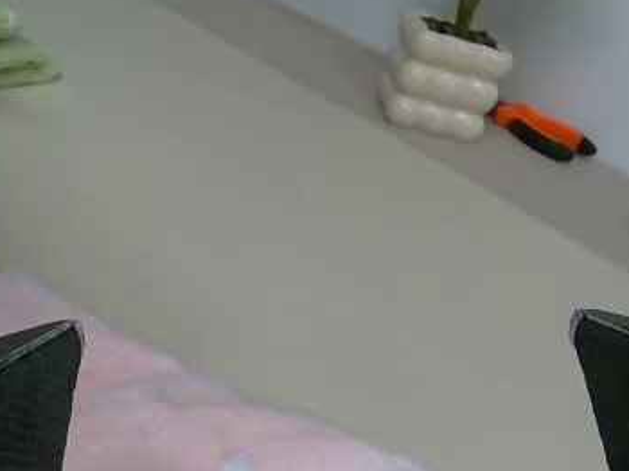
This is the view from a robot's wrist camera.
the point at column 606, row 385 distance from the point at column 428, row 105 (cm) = 53.6
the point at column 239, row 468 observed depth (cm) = 21.6
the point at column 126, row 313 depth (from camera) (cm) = 29.1
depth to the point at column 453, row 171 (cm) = 55.8
